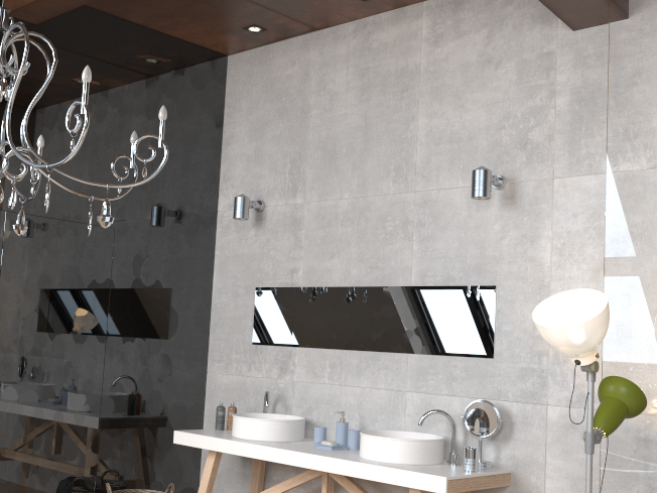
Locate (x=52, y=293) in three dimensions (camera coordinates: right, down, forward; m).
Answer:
(-1.65, 0.28, 5.31)

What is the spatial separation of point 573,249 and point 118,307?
2.85 meters

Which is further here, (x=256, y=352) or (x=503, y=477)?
(x=256, y=352)

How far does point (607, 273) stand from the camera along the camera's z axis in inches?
142

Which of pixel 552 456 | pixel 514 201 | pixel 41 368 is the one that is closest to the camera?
pixel 552 456

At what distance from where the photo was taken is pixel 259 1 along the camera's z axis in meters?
5.37

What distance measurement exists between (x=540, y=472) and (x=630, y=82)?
75.8 inches

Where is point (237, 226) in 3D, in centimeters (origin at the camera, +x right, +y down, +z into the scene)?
(-63, -14, 613)

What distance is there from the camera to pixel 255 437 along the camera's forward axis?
5125mm

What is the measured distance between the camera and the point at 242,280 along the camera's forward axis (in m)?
6.03

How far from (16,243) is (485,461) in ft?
9.50

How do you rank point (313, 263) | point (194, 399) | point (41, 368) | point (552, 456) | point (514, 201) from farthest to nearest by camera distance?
point (194, 399), point (313, 263), point (41, 368), point (514, 201), point (552, 456)

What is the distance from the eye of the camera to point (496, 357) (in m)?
4.64

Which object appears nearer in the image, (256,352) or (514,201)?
(514,201)

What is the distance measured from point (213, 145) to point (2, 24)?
2.54 m

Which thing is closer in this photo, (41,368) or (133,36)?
(41,368)

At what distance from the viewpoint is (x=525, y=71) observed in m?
4.72

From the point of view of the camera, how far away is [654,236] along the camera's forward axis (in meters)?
3.50

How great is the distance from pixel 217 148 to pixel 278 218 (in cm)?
82

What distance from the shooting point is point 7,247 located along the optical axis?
5.11 m

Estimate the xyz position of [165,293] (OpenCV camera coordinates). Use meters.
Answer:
(-1.09, 0.32, 5.93)

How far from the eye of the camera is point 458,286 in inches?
190

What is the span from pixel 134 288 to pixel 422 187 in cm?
200
